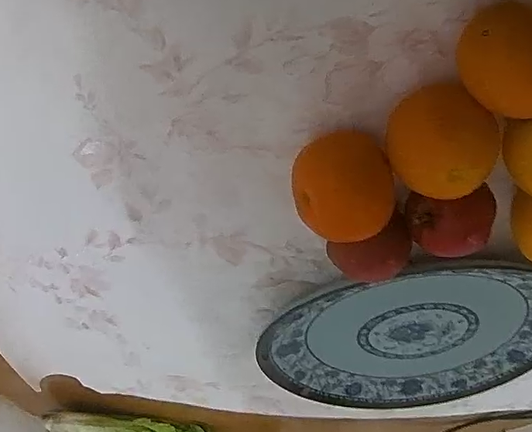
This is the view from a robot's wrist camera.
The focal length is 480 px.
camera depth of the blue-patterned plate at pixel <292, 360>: 275 mm
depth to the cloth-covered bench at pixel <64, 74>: 152 mm
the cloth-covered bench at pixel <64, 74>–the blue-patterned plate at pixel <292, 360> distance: 198 mm
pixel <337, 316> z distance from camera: 241 mm
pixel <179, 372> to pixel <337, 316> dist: 149 mm
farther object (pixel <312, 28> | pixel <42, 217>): pixel <42, 217>
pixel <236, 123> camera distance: 160 mm
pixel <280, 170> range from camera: 175 mm
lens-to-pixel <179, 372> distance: 332 mm
